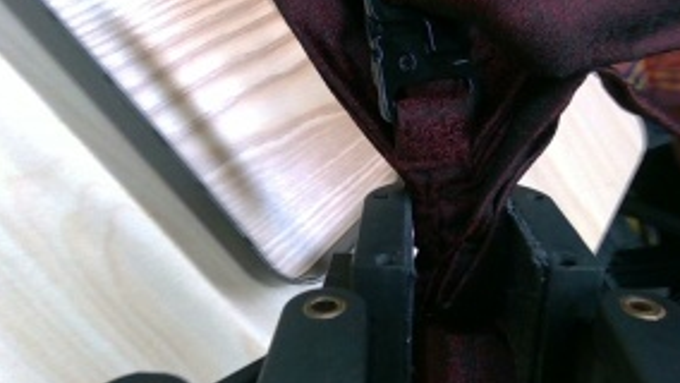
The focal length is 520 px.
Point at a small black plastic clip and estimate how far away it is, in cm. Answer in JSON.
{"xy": [417, 32], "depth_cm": 9.2}
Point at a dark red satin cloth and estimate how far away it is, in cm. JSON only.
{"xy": [465, 87], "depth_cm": 9.5}
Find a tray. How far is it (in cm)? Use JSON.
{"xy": [178, 87], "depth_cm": 21.0}
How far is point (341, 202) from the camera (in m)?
0.243
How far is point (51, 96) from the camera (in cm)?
19.1
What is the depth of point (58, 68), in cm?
19.4
